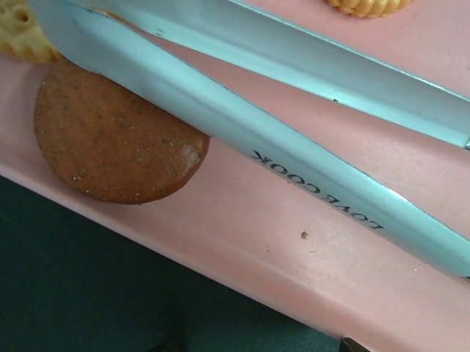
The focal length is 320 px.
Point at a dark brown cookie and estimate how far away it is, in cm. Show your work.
Location: (124, 152)
Edges: (36, 102), (183, 185)
Span in the image = sqrt((183 - 36)^2 + (185 - 102)^2) = 169 px
True span ≈ 4.1 cm
Depth = focal length * true span / span in the image = 320 * 4.1 / 169 = 7.8 cm
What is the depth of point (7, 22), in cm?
7.8
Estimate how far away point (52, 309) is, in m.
0.100
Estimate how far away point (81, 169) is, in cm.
8.0
